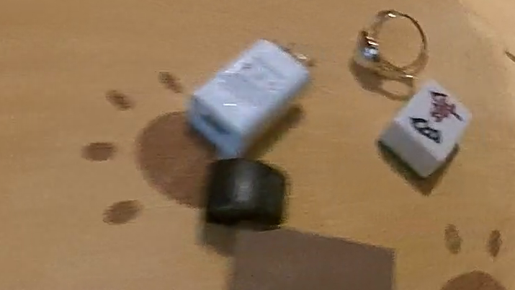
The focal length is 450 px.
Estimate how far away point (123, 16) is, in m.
0.19
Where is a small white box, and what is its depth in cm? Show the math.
Location: (427, 128)
Opposite edges: (403, 108), (453, 151)
Size in pixels = √((453 - 403)² + (151 - 108)²) = 66 px
Physical size ≈ 2.9 cm
Depth = focal length · physical size / size in pixels = 450 · 2.9 / 66 = 19.8 cm
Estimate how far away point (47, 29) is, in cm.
17.8
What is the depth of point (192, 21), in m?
0.20
